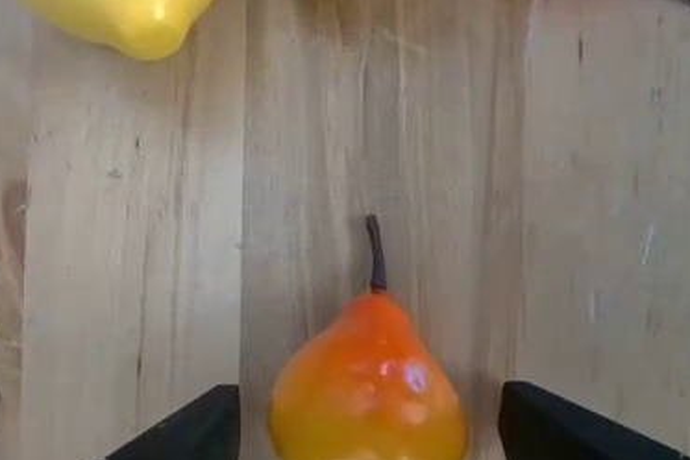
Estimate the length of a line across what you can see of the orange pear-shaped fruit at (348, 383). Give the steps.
Physical span ≈ 2.8 cm
Endpoints: (269, 420), (428, 347)
Apparent span = sqrt((428 - 269)^2 + (420 - 347)^2) = 175 px
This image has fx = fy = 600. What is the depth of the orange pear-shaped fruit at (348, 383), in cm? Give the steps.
Distance from the camera = focal length * physical span / apparent span = 600 * 2.8 / 175 = 9.6 cm
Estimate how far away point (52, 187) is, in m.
0.12
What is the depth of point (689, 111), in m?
0.11
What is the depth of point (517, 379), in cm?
11.1
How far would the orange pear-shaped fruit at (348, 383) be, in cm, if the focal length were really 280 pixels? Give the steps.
Distance from the camera = focal length * physical span / apparent span = 280 * 2.8 / 175 = 4.5 cm
